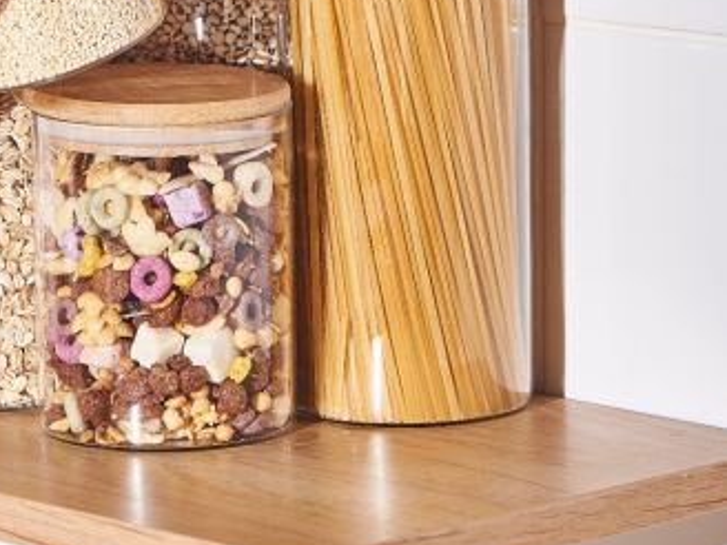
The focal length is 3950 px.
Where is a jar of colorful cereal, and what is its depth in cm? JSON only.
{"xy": [165, 255], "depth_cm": 146.0}
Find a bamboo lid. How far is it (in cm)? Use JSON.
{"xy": [160, 96], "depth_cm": 148.1}
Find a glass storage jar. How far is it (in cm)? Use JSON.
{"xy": [413, 38], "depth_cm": 147.5}
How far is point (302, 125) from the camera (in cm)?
150.5
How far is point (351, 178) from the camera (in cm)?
149.2
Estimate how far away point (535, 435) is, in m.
1.511
